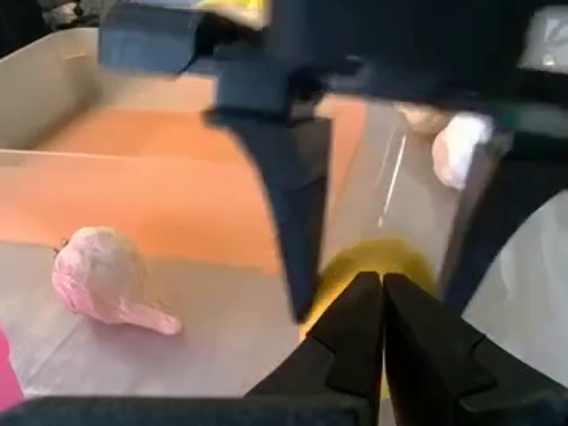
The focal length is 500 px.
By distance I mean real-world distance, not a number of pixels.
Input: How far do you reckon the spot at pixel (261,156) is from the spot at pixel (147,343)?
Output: Around 11.6 cm
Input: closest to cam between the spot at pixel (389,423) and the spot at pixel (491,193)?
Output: The spot at pixel (491,193)
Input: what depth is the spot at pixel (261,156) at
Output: Around 15.1 cm
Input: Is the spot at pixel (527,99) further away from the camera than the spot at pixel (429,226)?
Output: Nope
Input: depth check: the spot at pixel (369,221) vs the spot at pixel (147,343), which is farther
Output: The spot at pixel (369,221)
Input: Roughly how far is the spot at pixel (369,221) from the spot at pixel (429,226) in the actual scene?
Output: Around 3.3 cm
